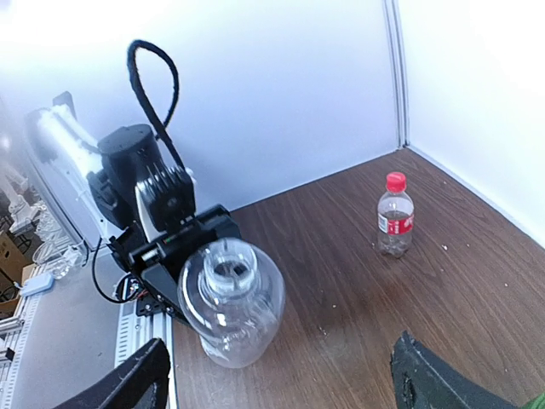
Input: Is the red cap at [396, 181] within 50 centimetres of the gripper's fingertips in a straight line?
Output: Yes
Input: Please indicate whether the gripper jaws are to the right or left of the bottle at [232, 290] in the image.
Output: right
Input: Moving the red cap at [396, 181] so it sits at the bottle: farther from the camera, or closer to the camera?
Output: closer
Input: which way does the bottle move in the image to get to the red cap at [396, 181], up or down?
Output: up
